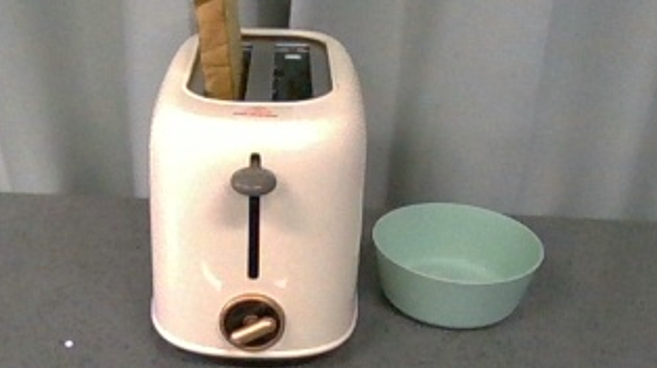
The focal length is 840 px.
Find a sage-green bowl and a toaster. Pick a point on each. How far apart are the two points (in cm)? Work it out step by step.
Sage-green bowl: pixel (457, 245), depth ≈ 65.2 cm
Toaster: pixel (254, 174), depth ≈ 44.2 cm
Difference across the image ≈ 16.1 cm
Depth difference = 65.2 - 44.2 = 21.0 cm
Straight-line distance = sqrt(difference across the image^2 + depth difference^2) = sqrt(16.1^2 + 21.0^2) = 26.5 cm
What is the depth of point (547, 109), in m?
0.691
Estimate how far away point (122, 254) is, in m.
0.674
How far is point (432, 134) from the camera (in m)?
0.721
